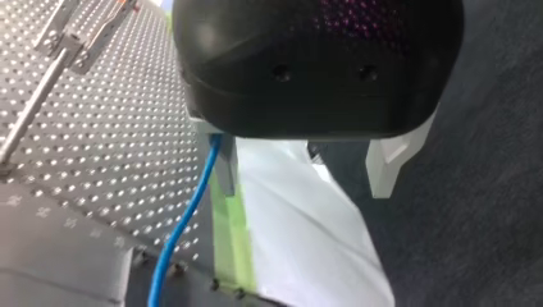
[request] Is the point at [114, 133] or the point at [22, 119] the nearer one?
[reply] point at [22, 119]
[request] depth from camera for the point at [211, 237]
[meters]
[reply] 0.400
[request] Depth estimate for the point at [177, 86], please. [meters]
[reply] 0.607
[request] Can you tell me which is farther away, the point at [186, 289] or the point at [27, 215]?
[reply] point at [186, 289]
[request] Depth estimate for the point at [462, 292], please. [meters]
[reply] 0.544
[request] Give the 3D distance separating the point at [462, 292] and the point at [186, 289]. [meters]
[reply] 0.407
